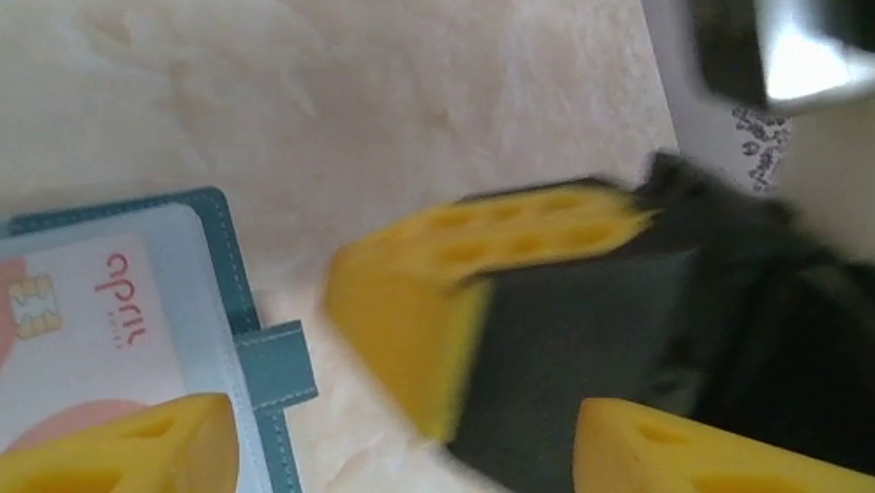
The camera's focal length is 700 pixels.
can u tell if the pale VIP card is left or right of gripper Left.
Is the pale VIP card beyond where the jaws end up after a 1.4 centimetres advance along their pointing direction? Yes.
